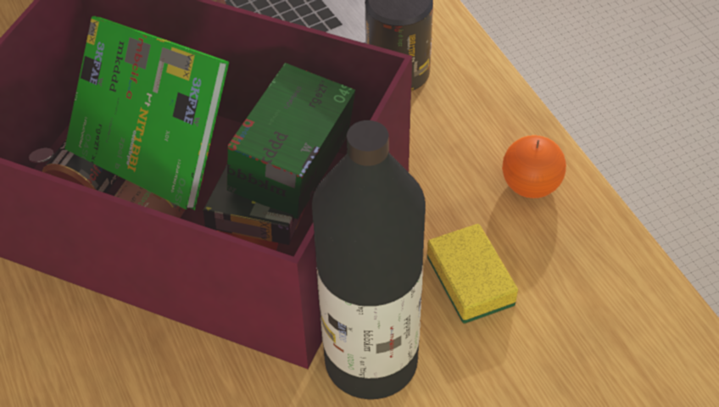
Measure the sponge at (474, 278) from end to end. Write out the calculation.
True span ≈ 9.2 cm
Edge pixels: (450, 232), (493, 313)
Span in pixels = sqrt((493 - 450)^2 + (313 - 232)^2) = 92 px
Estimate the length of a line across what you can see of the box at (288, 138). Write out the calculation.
True span ≈ 13.7 cm
Edge pixels: (252, 200), (325, 78)
Span in pixels = sqrt((325 - 252)^2 + (200 - 78)^2) = 142 px
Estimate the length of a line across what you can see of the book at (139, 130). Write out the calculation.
True span ≈ 13.6 cm
Edge pixels: (128, 180), (160, 38)
Span in pixels = sqrt((160 - 128)^2 + (180 - 38)^2) = 146 px
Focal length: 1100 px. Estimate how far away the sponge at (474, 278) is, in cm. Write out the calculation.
Depth = focal length * true span / span in pixels = 1100 * 9.2 / 92 = 110.0 cm
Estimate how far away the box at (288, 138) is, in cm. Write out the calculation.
Depth = focal length * true span / span in pixels = 1100 * 13.7 / 142 = 106.1 cm
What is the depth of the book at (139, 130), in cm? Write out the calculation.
Depth = focal length * true span / span in pixels = 1100 * 13.6 / 146 = 102.5 cm
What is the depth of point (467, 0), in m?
2.24
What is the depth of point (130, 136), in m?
1.03
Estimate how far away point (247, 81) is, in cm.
115.7
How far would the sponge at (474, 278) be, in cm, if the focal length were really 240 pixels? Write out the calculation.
Depth = focal length * true span / span in pixels = 240 * 9.2 / 92 = 24.0 cm
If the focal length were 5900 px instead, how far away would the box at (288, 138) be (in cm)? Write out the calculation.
Depth = focal length * true span / span in pixels = 5900 * 13.7 / 142 = 569.2 cm
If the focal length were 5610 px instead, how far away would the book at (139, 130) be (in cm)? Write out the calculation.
Depth = focal length * true span / span in pixels = 5610 * 13.6 / 146 = 522.6 cm
